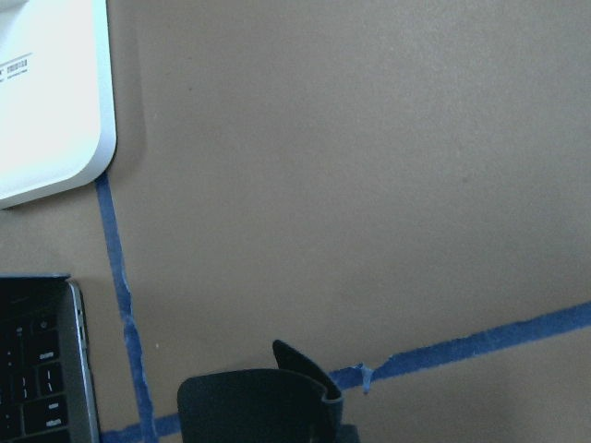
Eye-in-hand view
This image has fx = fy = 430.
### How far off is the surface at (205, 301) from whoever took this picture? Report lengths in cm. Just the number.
24

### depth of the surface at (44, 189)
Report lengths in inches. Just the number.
11

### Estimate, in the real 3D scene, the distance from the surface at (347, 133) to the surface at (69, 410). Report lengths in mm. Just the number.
221

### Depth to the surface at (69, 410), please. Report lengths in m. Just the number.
0.24

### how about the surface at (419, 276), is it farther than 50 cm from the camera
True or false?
False

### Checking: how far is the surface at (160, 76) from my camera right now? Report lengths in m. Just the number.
0.27

